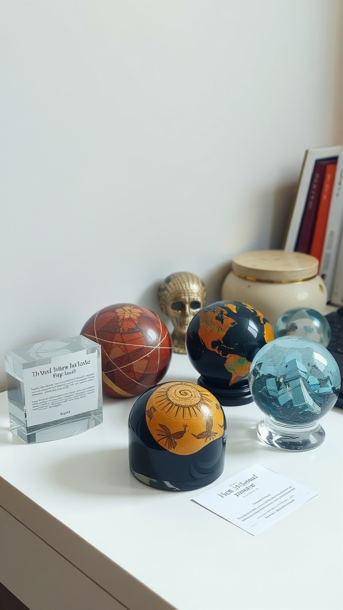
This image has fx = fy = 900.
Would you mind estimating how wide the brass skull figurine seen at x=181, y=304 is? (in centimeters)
4.6cm
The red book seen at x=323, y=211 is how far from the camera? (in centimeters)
106.1cm
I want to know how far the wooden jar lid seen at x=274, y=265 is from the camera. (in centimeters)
97.4cm
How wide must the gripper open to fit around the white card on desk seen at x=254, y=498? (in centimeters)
5.3cm
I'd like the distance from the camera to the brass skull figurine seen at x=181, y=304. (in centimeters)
94.1cm
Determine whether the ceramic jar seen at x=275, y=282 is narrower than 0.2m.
Yep
